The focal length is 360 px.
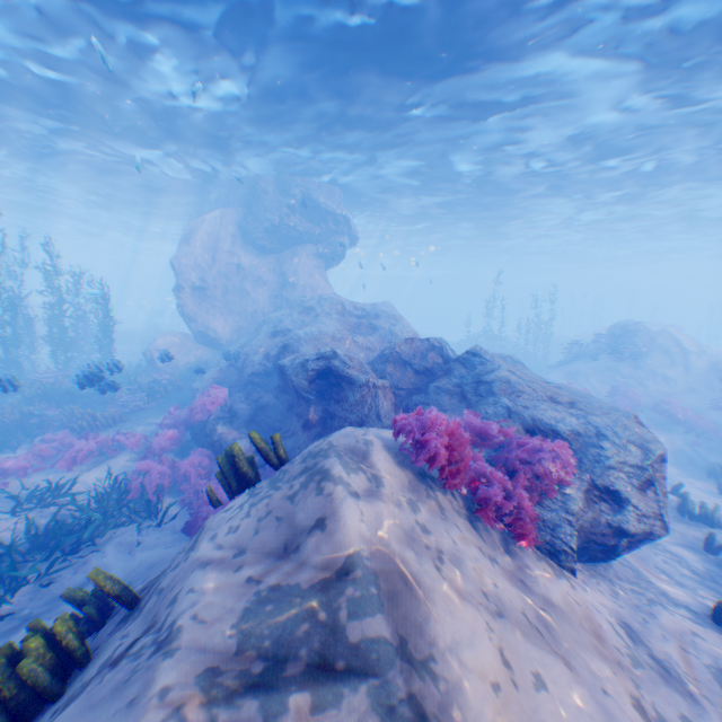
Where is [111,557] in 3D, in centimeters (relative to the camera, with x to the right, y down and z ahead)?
(-507, 400, 733)

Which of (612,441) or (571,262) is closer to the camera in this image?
(612,441)

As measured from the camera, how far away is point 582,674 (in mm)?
3375

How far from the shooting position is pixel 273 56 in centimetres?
1131

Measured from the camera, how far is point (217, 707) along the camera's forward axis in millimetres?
1868

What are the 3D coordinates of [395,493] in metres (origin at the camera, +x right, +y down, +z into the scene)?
(0.38, 1.46, 3.97)

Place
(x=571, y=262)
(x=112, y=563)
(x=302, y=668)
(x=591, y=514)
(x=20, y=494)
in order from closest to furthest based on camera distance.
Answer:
(x=302, y=668), (x=591, y=514), (x=112, y=563), (x=20, y=494), (x=571, y=262)

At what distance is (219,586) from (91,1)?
1423cm

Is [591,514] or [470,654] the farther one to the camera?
[591,514]

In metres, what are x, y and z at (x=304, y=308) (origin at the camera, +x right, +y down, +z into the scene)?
(-2.72, -2.51, 17.27)

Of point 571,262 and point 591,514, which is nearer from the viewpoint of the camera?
point 591,514

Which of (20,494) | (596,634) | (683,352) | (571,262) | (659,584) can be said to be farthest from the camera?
(571,262)

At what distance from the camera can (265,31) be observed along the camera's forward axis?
10250mm

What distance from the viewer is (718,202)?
24047mm

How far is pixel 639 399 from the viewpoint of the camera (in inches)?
700

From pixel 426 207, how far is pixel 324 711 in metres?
29.1

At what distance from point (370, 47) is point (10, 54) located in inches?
455

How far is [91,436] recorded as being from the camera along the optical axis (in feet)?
37.1

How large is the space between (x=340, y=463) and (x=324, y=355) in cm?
555

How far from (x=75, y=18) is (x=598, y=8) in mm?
13991

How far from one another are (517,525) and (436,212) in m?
27.7

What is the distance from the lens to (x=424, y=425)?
4.84 m

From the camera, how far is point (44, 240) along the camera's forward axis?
49.0 metres
